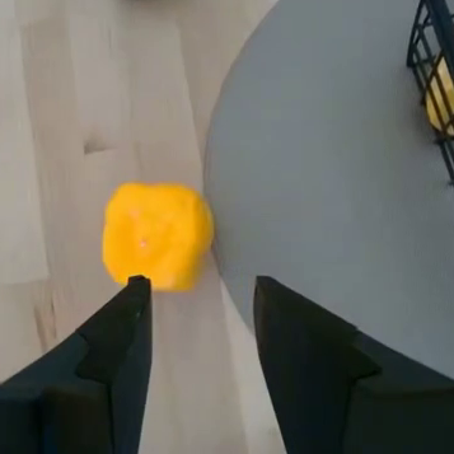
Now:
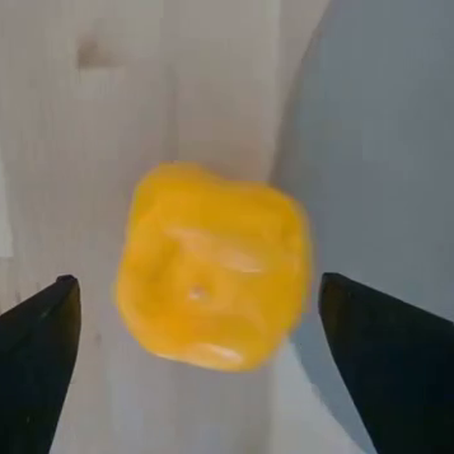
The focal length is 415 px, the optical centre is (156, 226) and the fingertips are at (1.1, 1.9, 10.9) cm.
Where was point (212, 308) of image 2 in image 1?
[152, 248]
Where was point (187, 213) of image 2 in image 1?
[136, 203]
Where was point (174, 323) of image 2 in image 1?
[134, 261]
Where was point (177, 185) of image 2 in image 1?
[128, 189]
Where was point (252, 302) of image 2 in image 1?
[171, 241]
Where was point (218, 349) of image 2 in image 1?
[157, 269]
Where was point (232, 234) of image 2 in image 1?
[157, 208]
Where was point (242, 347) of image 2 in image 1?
[168, 266]
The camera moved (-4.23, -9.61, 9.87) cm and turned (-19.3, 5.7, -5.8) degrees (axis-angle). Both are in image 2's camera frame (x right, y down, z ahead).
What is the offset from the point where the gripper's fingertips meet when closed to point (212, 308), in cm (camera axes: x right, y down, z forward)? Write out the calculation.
Match in image 1: (152, 248)
Lens distortion: small
With the camera's turn undone = (152, 248) rotated by (19.3, -5.7, 5.8) degrees = (114, 102)
Shift in y = 102 - 308 = -206 px
Pixels from centre = 102 - 226 = -124 px
Depth = (focal length × move down - pixels from centre × move ahead) / shift = (415 × (-9.61) - (-124) × 9.87) / (-206) = (-3988.15 - (-1223.88)) / (-206) = -2764.27 / (-206) = 13.4 cm
Right of the camera = (x - centre x) × depth / focal length = (212 - 156) × 13.4 / 415 = 1.8 cm
Down from the camera = (y - centre y) × depth / focal length = (308 - 226) × 13.4 / 415 = 2.6 cm
Offset = (right, down, depth) - fingertips = (1.8, 2.6, 13.4) - (1.1, 1.9, 10.9) = (0.7, 0.7, 2.5) cm
If I closed now, would that point be between the fingertips? no
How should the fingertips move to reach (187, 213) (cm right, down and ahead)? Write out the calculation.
Match in image 1: (136, 203)
Lens distortion: small
With the camera's turn undone = (136, 203) rotated by (19.3, -5.7, 5.8) degrees = (101, 49)
Shift in y = 49 - 213 = -164 px
Pixels from centre = 49 - 226 = -177 px
Depth = (focal length × move down - pixels from centre × move ahead) / shift = (415 × (-9.61) - (-177) × 9.87) / (-164) = (-3988.15 - (-1746.99)) / (-164) = -2241.16 / (-164) = 13.7 cm
Right of the camera = (x - centre x) × depth / focal length = (187 - 156) × 13.7 / 415 = 1.0 cm
Down from the camera = (y - centre y) × depth / focal length = (213 - 226) × 13.7 / 415 = -0.4 cm
Offset = (right, down, depth) - fingertips = (1.0, -0.4, 13.7) - (1.1, 1.9, 10.9) = (-0.1, -2.3, 2.8) cm
If I closed now, would that point be between the fingertips? no
